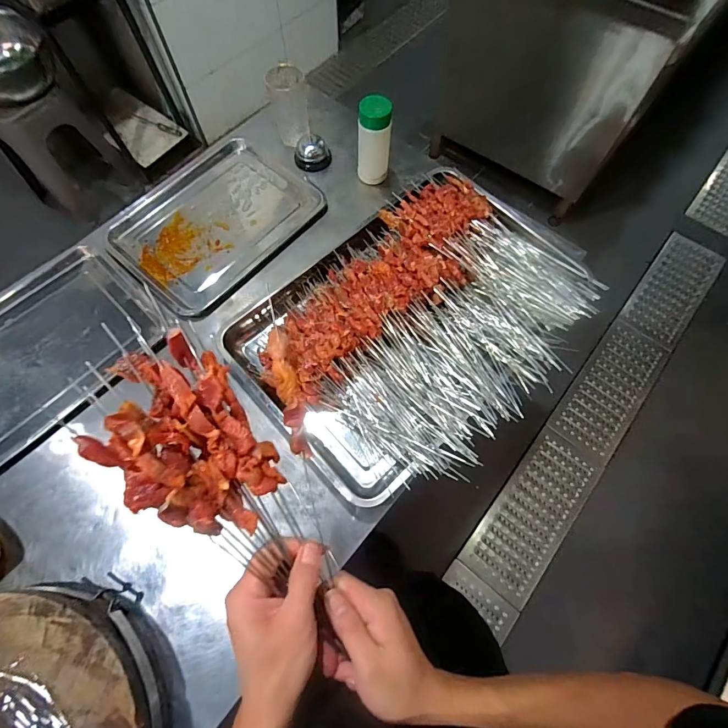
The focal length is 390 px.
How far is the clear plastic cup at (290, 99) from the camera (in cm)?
85.6
